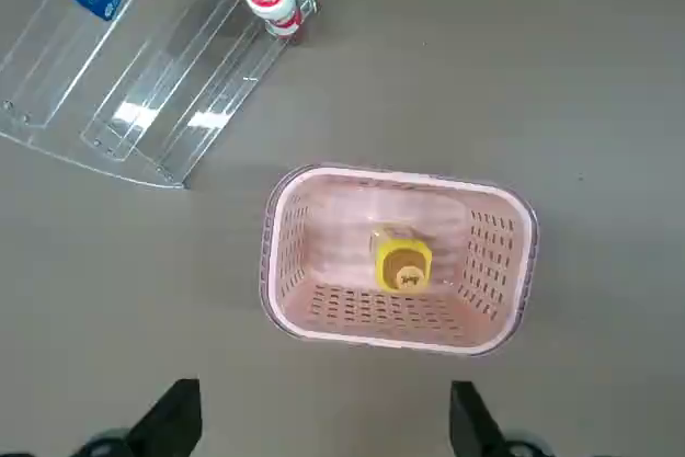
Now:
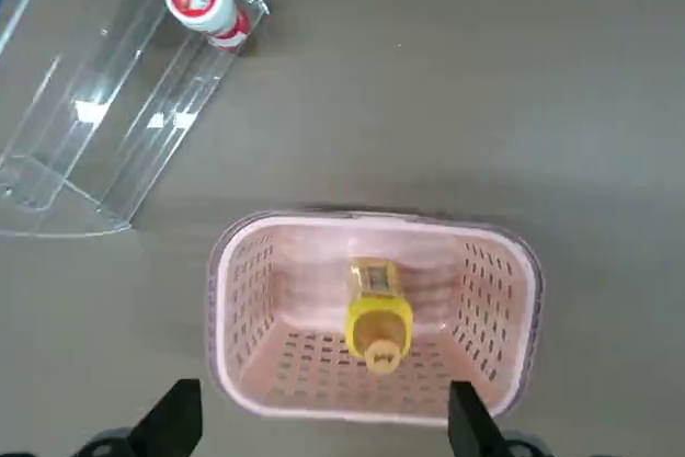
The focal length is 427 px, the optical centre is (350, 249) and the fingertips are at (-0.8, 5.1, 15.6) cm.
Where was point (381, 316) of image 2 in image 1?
[406, 252]
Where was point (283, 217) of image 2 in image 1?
[331, 168]
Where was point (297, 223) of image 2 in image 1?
[343, 173]
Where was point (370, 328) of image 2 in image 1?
[398, 261]
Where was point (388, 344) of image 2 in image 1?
[413, 269]
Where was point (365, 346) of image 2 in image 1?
[394, 274]
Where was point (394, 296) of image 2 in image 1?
[415, 241]
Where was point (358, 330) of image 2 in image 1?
[388, 264]
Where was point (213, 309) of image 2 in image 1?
[268, 243]
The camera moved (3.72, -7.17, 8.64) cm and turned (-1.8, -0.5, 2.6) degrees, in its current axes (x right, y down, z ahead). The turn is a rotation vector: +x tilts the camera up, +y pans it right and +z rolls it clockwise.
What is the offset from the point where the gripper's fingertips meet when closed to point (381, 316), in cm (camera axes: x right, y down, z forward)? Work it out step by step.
In image 1: (406, 252)
Lens distortion: small
With the camera's turn undone = (406, 252) rotated by (1.8, 0.5, -2.6) degrees = (410, 236)
Disparity in y = 236 − 316 = -80 px
Pixels from centre = 236 − 249 = -13 px
Depth = (focal length × move down − pixels from centre × move ahead) ÷ disparity = (427 × (-7.17) − (-13) × 8.64) ÷ (-80) = (-3061.59 − (-112.32)) ÷ (-80) = -2949.27 ÷ (-80) = 36.9 cm
Right of the camera = (x − centre x) × depth ÷ focal length = (381 − 350) × 36.9 ÷ 427 = 2.7 cm
Down from the camera = (y − centre y) × depth ÷ focal length = (316 − 249) × 36.9 ÷ 427 = 5.8 cm
Offset = (right, down, depth) − fingertips = (2.7, 5.8, 36.9) − (-0.8, 5.1, 15.6) = (3.5, 0.7, 21.3) cm
Is that point where the fingertips would close? no
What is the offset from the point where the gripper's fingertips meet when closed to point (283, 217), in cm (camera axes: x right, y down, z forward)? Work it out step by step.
In image 1: (331, 168)
Lens distortion: small
With the camera's turn undone = (331, 168) rotated by (1.8, 0.5, -2.6) degrees = (331, 155)
Disparity in y = 155 − 217 = -62 px
Pixels from centre = 155 − 249 = -94 px
Depth = (focal length × move down − pixels from centre × move ahead) ÷ disparity = (427 × (-7.17) − (-94) × 8.64) ÷ (-62) = (-3061.59 − (-812.16)) ÷ (-62) = -2249.43 ÷ (-62) = 36.3 cm
Right of the camera = (x − centre x) × depth ÷ focal length = (283 − 350) × 36.3 ÷ 427 = -5.7 cm
Down from the camera = (y − centre y) × depth ÷ focal length = (217 − 249) × 36.3 ÷ 427 = -2.7 cm
Offset = (right, down, depth) − fingertips = (-5.7, -2.7, 36.3) − (-0.8, 5.1, 15.6) = (-4.9, -7.8, 20.7) cm
Is that point where the fingertips would close? no
